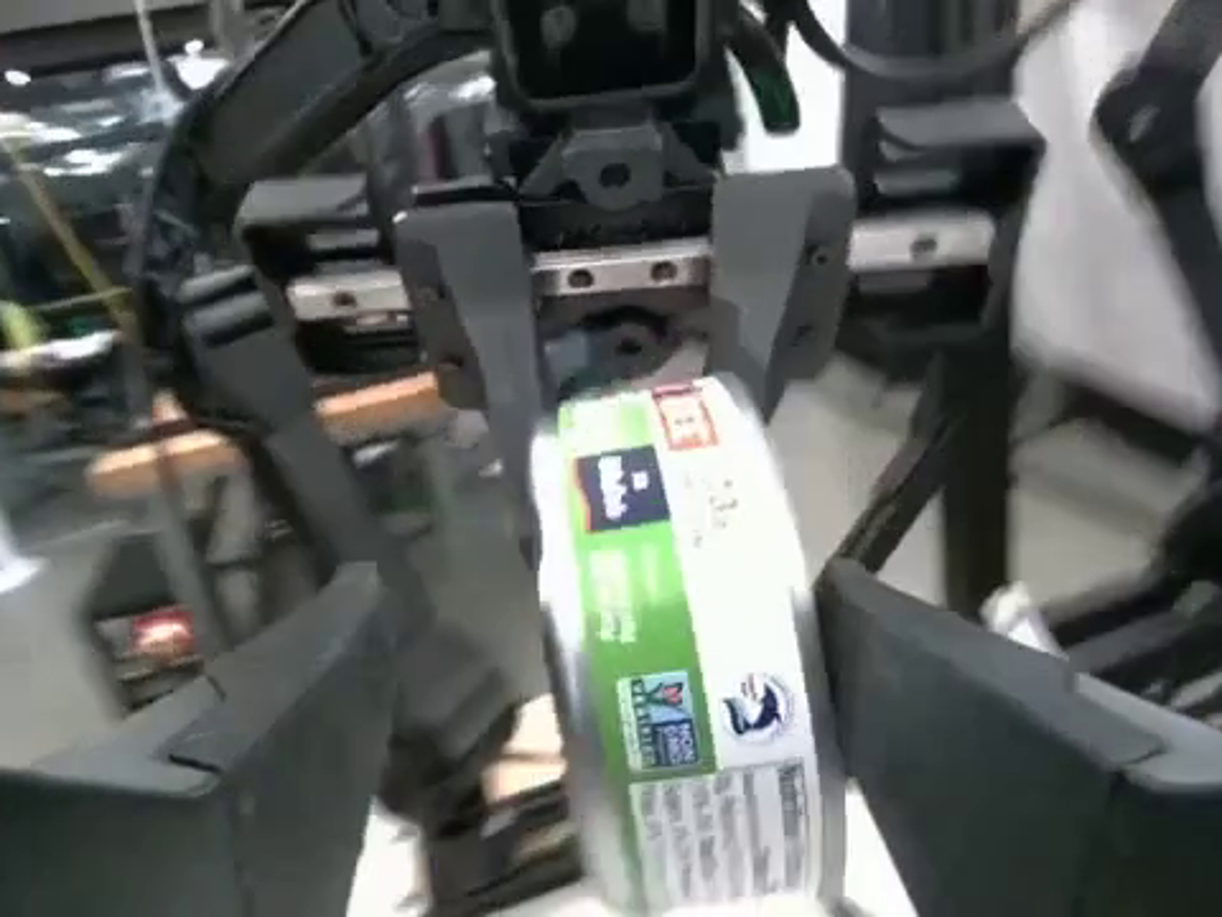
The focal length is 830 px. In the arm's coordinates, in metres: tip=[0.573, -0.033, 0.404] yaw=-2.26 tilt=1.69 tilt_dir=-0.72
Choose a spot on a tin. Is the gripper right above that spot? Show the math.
Tin: pixel (703, 778)
Going straight down, the gripper lands at: (603, 610)
Error right in the image ≈ 0.008 m
Error up in the image ≈ -0.014 m
Image right, in the arm's axes = (cos(yaw), sin(yaw)) = (cos(-2.26), sin(-2.26)) = (-0.636, -0.772)
Image up, in the arm's axes = (-sin(yaw), cos(yaw)) = (0.772, -0.636)
Move = error right · image right + error up · image up = 0.008 · (-0.636, -0.772) + (-0.014) · (0.772, -0.636) = (-0.016, 0.003) m
Goal = tip + move = (0.573, -0.033) + (-0.016, 0.003) = (0.557, -0.030) m
Length of the move = √((-0.016)² + 0.003²) = 0.016 m
Lined up (within 0.02 m)? 0.016 < 0.02, so yes
